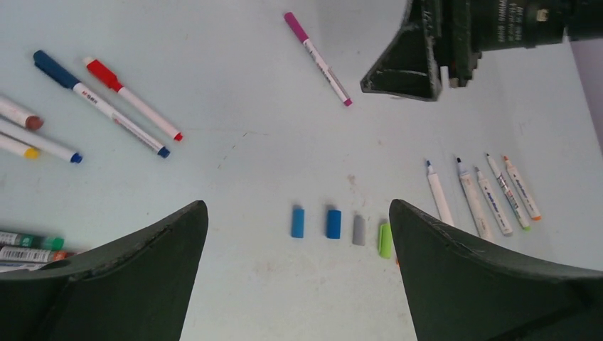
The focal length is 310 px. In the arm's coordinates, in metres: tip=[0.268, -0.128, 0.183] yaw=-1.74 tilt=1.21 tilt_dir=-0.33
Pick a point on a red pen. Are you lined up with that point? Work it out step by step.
Red pen: at (135, 101)
Going straight down, the gripper lands at: (233, 237)
Gap right in the picture ≈ -0.103 m
Gap up in the picture ≈ 0.123 m
Picture right, in the arm's axes = (cos(yaw), sin(yaw)) = (cos(-1.74), sin(-1.74)) = (-0.168, -0.986)
Picture up, in the arm's axes = (-sin(yaw), cos(yaw)) = (0.986, -0.168)
Move = gap right × picture right + gap up × picture up = -0.103 × (-0.168, -0.986) + 0.123 × (0.986, -0.168) = (0.139, 0.081) m
Target = tip + move = (0.268, -0.128) + (0.139, 0.081) = (0.407, -0.047) m
Length of the move = √(0.139² + 0.081²) = 0.161 m
Lined up (within 0.02 m)? 0.161 ≥ 0.02, so no
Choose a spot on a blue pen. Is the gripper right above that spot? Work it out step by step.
Blue pen: at (103, 106)
Going straight down, the gripper lands at: (233, 237)
Gap right in the picture ≈ -0.129 m
Gap up in the picture ≈ 0.112 m
Picture right, in the arm's axes = (cos(yaw), sin(yaw)) = (cos(-1.74), sin(-1.74)) = (-0.168, -0.986)
Picture up, in the arm's axes = (-sin(yaw), cos(yaw)) = (0.986, -0.168)
Move = gap right × picture right + gap up × picture up = -0.129 × (-0.168, -0.986) + 0.112 × (0.986, -0.168) = (0.132, 0.108) m
Target = tip + move = (0.268, -0.128) + (0.132, 0.108) = (0.400, -0.020) m
Length of the move = √(0.132² + 0.108²) = 0.171 m
Lined up (within 0.02 m)? 0.171 ≥ 0.02, so no
